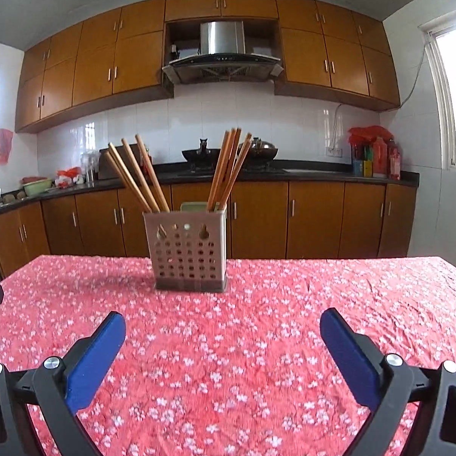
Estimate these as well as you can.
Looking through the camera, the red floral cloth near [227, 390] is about 20cm away.
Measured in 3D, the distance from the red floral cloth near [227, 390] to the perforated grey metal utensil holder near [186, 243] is 23cm.
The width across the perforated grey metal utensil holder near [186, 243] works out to 13cm.
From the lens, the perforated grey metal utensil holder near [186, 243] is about 36cm away.
